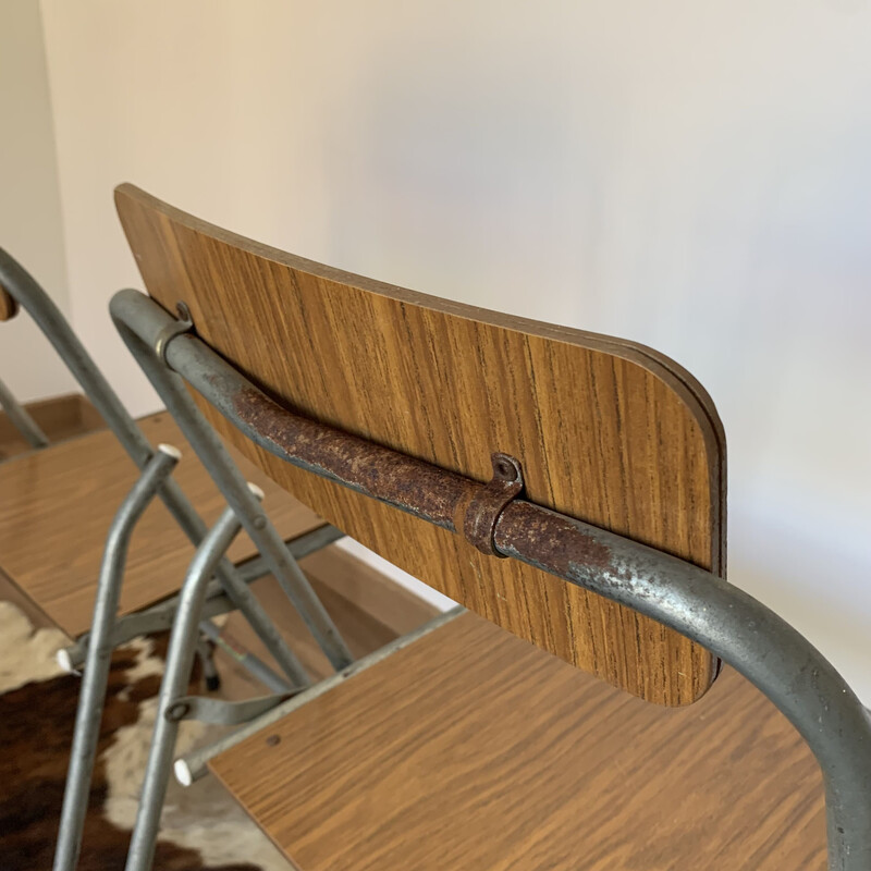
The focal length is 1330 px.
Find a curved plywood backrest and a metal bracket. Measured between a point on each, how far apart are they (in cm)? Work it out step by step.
Curved plywood backrest: pixel (464, 416), depth ≈ 63.8 cm
Metal bracket: pixel (221, 709), depth ≈ 98.9 cm
Offset across the image ≈ 27.4 cm
Depth offset = 98.9 − 63.8 = 35.1 cm
Straight-line distance = √(offset across the image² + depth offset²) = √(27.4² + 35.1²) = 44.5 cm
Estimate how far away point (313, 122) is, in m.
1.466
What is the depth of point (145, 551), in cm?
121.5
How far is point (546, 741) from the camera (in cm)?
91.1
